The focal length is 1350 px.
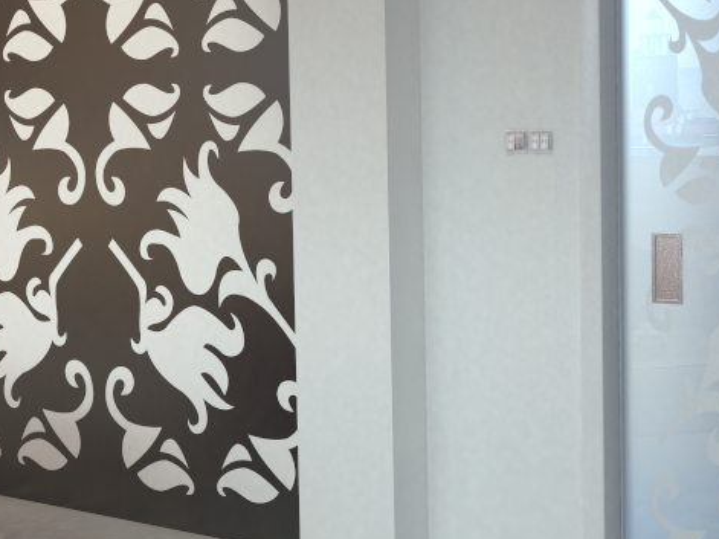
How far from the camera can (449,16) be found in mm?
4424

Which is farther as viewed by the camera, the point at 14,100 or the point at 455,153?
the point at 14,100

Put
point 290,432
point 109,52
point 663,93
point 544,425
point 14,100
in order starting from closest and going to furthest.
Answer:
point 663,93, point 544,425, point 290,432, point 109,52, point 14,100

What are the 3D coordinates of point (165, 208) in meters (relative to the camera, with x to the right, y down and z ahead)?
(-0.74, -0.24, 5.28)

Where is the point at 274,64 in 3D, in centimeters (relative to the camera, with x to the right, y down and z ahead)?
(-31, -74, 489)

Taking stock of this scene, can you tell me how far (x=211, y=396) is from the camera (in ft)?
17.2

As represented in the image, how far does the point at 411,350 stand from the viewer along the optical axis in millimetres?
4551

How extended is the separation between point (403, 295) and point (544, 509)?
2.73 ft

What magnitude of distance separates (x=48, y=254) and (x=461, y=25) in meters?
2.19

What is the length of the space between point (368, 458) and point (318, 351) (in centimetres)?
40

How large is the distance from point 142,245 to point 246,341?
2.03 feet

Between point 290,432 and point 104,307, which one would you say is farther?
point 104,307

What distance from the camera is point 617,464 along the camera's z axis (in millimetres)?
4308

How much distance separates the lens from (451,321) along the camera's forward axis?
4.55 m

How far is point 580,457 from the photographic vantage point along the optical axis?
14.1 feet

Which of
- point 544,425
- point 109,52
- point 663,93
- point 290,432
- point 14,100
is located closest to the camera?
point 663,93

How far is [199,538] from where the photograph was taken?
530cm

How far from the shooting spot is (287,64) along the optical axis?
485 cm

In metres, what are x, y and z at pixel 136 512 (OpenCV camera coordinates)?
(-0.87, 0.95, 5.54)

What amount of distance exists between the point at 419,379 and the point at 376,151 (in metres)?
0.79

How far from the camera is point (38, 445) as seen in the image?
5.85m

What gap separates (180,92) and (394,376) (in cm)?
147

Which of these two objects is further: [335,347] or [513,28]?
[335,347]
